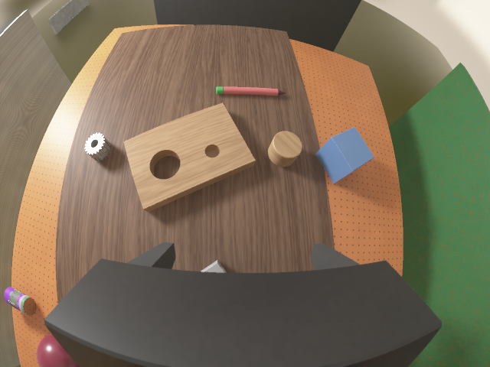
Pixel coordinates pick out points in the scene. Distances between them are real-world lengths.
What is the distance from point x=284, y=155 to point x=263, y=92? Approximately 105 mm
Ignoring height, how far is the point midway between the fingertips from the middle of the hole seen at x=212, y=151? Approximately 105 mm
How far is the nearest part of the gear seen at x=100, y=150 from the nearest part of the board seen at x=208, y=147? Approximately 24 mm
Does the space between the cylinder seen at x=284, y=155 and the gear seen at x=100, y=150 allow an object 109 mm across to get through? Yes
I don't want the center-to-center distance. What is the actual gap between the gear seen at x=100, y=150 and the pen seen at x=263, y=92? Approximately 150 mm
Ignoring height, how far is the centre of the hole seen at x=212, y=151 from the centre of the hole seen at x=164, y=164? Approximately 52 mm
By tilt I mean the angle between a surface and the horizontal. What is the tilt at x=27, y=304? Approximately 86 degrees
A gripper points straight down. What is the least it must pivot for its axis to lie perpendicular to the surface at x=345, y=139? Approximately 0 degrees
